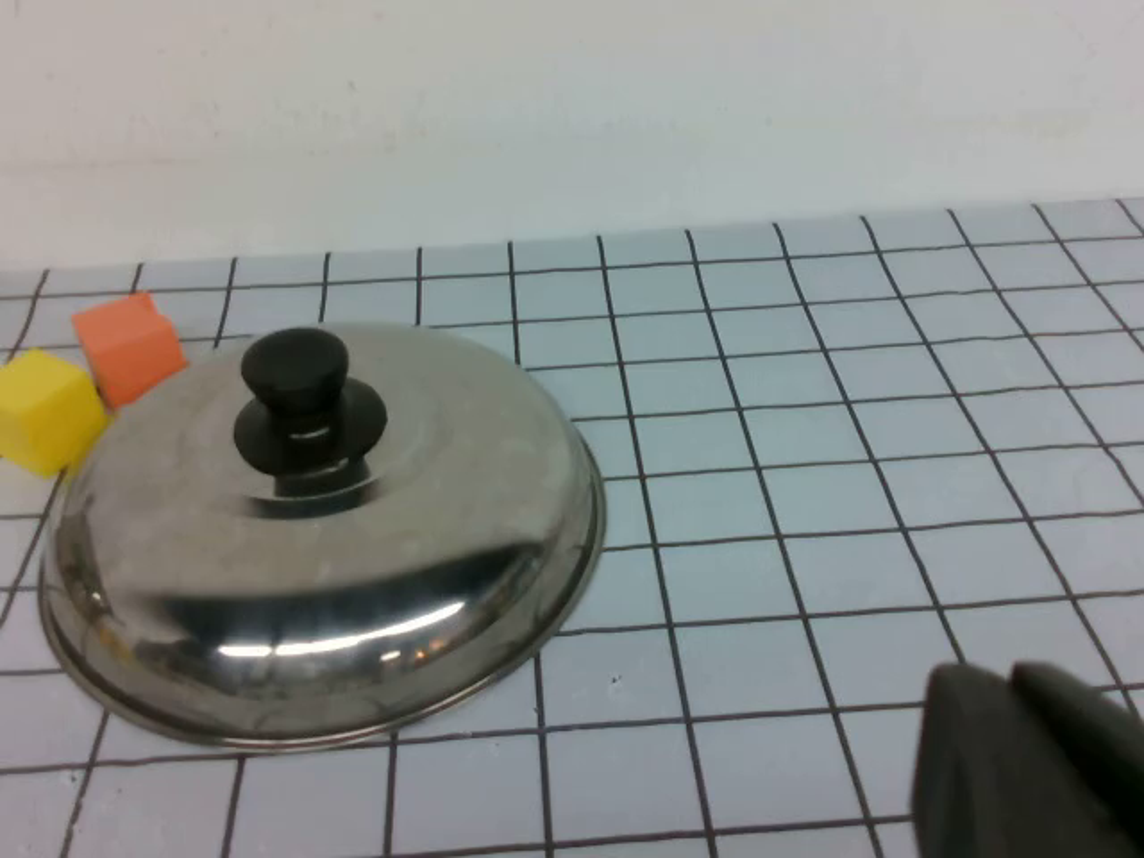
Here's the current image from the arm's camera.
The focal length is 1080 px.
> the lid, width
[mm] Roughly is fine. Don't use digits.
one hundred forty-two millimetres
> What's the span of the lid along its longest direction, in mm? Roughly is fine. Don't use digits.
two hundred eleven millimetres
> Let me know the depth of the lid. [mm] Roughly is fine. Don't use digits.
three hundred sixty-four millimetres
